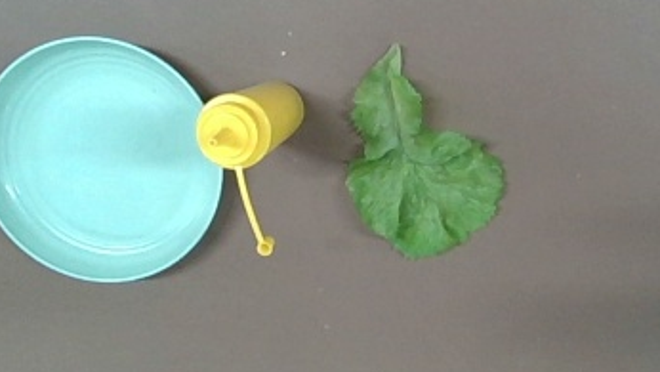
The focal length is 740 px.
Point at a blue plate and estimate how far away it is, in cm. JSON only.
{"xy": [100, 184], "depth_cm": 60.5}
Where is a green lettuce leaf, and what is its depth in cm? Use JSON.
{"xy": [426, 187], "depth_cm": 60.0}
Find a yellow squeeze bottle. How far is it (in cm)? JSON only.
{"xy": [248, 123], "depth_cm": 45.1}
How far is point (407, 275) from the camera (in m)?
0.626
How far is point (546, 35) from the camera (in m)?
0.584
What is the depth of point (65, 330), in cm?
63.9
